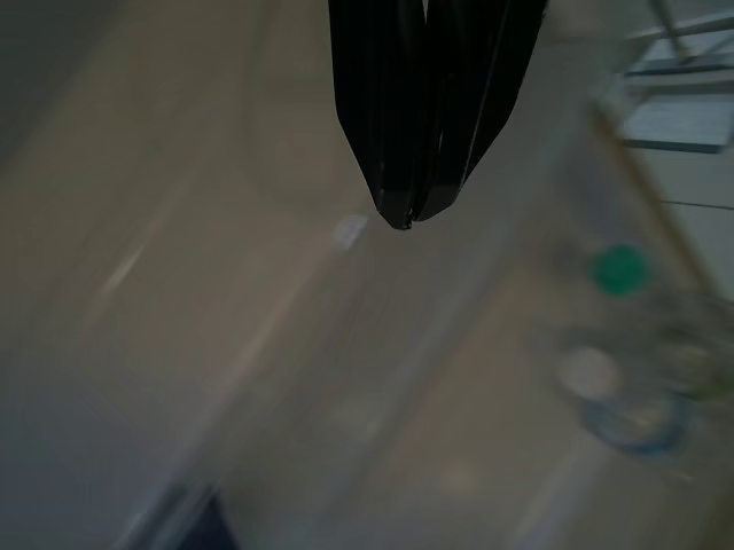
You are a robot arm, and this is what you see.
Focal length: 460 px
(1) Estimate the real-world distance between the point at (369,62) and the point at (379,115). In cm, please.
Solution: 0.8
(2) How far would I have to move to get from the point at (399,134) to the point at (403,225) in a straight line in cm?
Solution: 2.3
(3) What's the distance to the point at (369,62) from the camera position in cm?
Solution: 6.6
